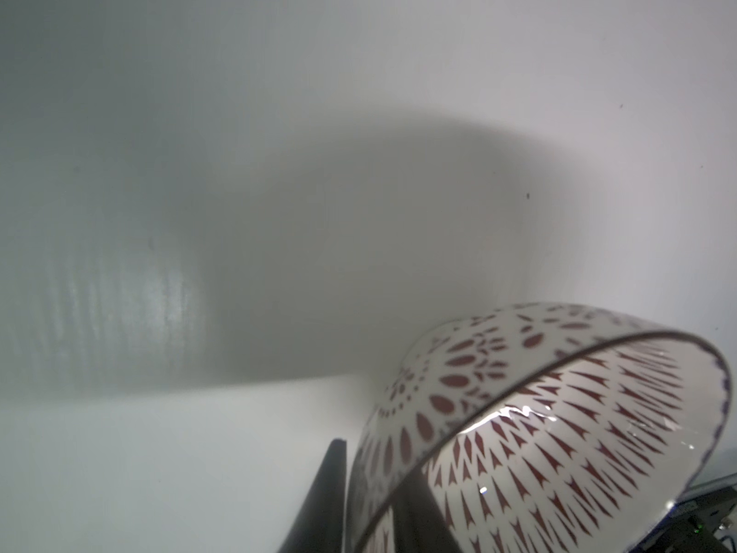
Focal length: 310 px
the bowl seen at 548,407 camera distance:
12.7 centimeters.
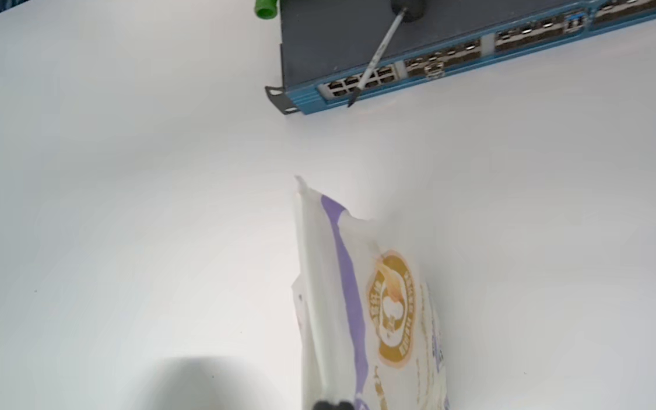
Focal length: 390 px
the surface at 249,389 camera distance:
33.1 centimeters.
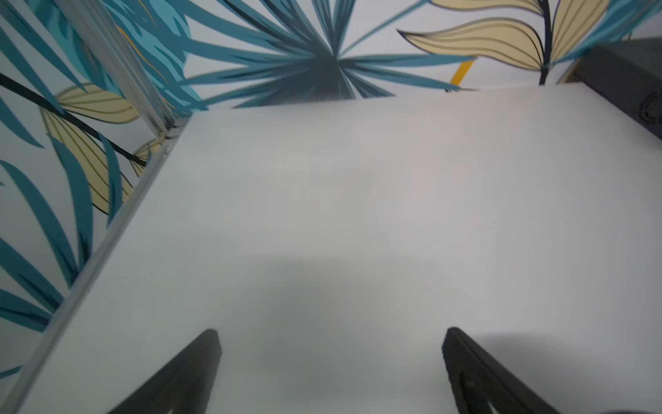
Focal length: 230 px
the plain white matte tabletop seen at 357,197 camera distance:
26.8 centimeters.
